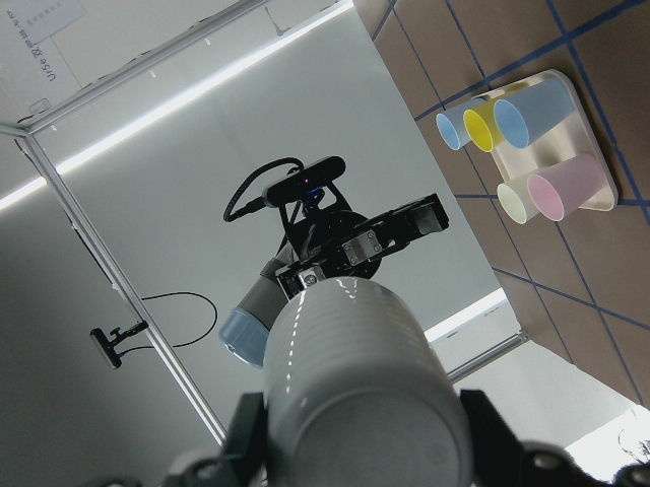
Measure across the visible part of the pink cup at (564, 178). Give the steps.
Real span ~ 6.7 cm
Edge pixels: (557, 163), (578, 206)
Apparent span = sqrt((578 - 557)**2 + (206 - 163)**2) = 48 px
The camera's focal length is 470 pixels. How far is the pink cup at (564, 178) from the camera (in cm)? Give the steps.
Depth = focal length * real span / apparent span = 470 * 6.7 / 48 = 65.6 cm
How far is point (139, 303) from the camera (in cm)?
130.9
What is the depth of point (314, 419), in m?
0.119
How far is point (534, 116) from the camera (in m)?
0.619
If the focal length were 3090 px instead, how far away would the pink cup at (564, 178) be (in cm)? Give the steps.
Depth = focal length * real span / apparent span = 3090 * 6.7 / 48 = 431.3 cm
